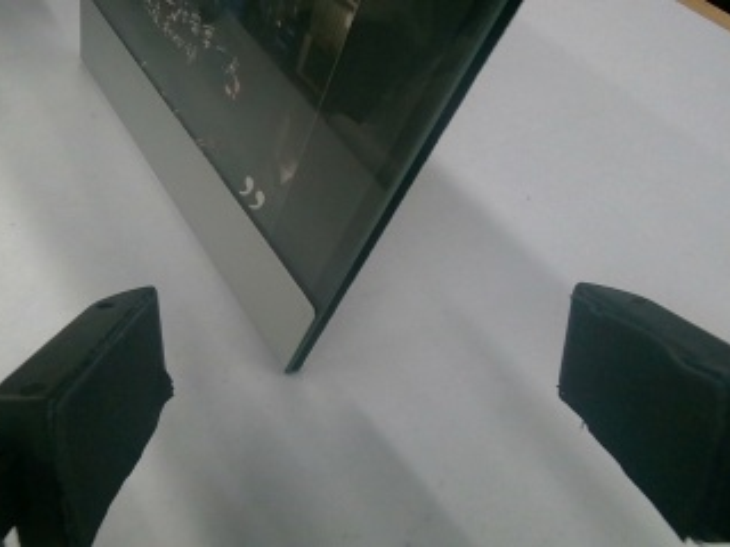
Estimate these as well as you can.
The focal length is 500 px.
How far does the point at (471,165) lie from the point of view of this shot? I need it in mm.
The point at (471,165) sits about 205 mm away.
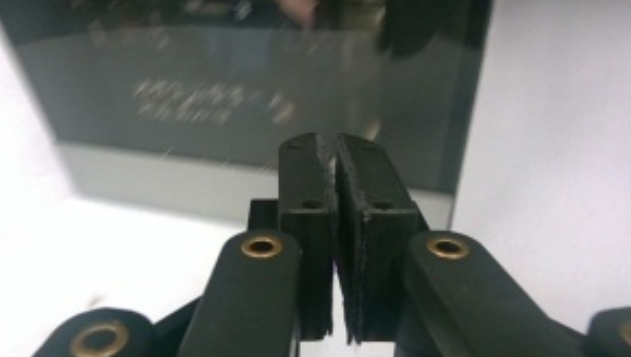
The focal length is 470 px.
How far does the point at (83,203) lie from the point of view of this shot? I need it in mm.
The point at (83,203) sits about 204 mm away.
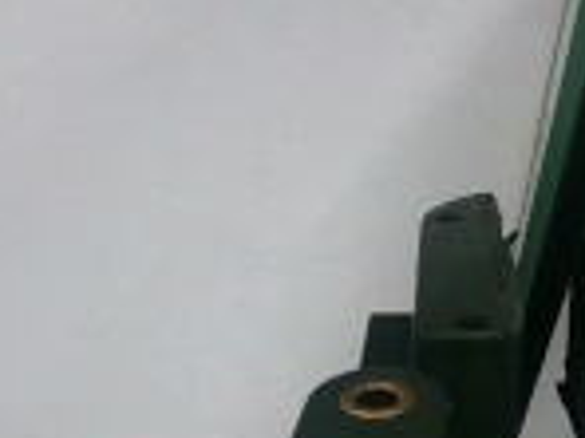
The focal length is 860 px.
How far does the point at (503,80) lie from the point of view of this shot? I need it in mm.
The point at (503,80) sits about 233 mm away.
